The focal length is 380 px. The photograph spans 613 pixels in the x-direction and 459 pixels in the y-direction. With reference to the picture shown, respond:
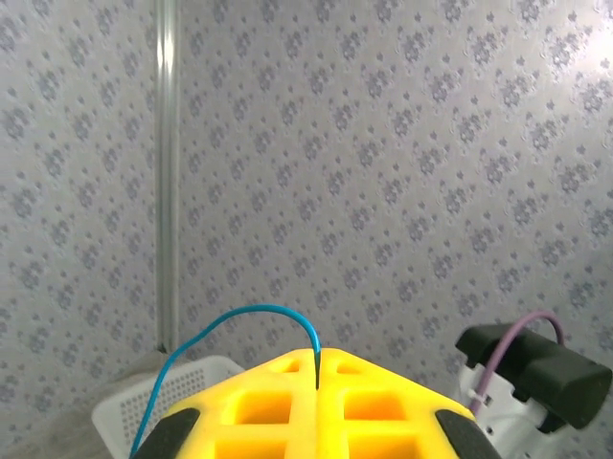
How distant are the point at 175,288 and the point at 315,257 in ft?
1.32

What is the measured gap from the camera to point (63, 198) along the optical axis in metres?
0.69

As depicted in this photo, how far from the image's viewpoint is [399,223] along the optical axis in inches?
28.94

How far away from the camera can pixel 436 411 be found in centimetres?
6.2

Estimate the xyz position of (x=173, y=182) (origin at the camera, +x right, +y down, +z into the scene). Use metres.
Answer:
(-0.329, -0.115, 0.900)

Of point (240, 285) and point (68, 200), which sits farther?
point (240, 285)

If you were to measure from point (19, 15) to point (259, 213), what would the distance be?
519 millimetres

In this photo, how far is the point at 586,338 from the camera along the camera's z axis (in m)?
0.65

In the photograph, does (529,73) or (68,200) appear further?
(68,200)

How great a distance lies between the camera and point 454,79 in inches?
25.43

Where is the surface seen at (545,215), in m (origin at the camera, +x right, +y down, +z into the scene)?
(0.402, -0.025, 0.640)

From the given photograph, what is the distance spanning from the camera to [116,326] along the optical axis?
0.86 metres

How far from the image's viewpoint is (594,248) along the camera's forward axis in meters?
0.62

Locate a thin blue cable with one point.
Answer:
(260, 308)

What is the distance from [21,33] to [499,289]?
0.91 meters

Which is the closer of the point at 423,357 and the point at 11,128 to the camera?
the point at 11,128

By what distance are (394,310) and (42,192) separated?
2.271 feet

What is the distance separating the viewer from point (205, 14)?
0.79 meters
